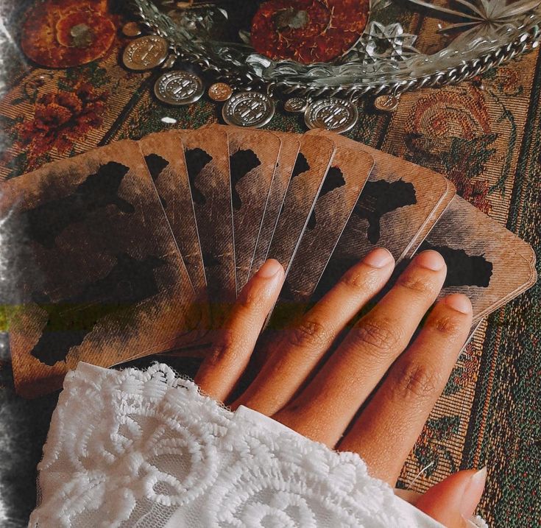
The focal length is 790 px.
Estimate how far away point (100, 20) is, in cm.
38.2
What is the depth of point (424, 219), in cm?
29.5
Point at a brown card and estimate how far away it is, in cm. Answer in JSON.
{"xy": [90, 267], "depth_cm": 30.4}
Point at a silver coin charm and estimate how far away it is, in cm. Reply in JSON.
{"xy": [331, 115], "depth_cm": 33.4}
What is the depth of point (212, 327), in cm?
29.1
